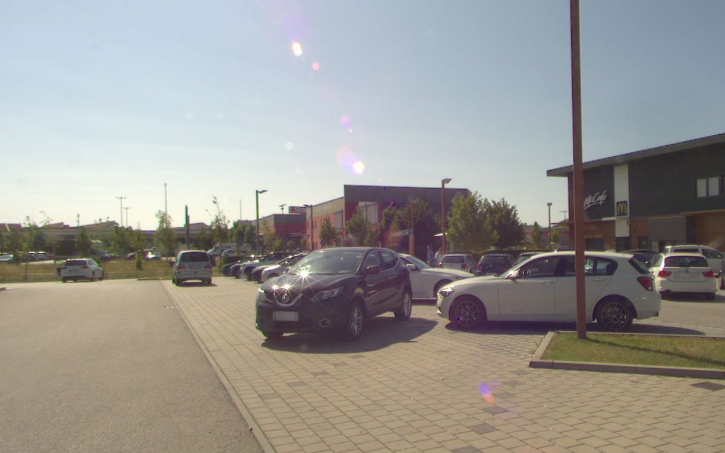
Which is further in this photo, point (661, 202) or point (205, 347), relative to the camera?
point (661, 202)

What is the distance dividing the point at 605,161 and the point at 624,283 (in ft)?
140

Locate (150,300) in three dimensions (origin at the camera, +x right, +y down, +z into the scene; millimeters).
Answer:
(-6966, 2362, 18950)

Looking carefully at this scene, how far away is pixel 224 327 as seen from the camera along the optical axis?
11850mm

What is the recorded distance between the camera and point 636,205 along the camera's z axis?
1841 inches

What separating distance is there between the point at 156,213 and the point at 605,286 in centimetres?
7184

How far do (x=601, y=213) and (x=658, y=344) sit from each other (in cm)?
4639

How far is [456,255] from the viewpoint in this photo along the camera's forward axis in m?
28.2

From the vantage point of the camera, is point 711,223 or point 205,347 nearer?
point 205,347

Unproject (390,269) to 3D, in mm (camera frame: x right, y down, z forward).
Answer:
(607, 877, 11763)

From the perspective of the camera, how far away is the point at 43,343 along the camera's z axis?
9733 millimetres

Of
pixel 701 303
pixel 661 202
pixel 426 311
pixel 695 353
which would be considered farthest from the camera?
pixel 661 202

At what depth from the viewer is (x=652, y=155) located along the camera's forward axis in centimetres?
4315

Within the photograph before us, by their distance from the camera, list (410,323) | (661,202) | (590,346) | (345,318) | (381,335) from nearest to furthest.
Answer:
1. (590,346)
2. (345,318)
3. (381,335)
4. (410,323)
5. (661,202)

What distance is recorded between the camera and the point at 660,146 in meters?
42.2

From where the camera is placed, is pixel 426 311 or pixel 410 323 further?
pixel 426 311

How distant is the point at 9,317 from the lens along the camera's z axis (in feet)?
44.4

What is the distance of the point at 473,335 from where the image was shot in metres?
9.69

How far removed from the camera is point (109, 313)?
14.5 m

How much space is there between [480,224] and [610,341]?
25698mm

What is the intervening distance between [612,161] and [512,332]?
42713 mm

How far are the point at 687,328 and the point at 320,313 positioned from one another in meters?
7.04

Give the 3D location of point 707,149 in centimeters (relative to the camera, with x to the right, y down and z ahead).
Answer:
(2658, -571, 4040)
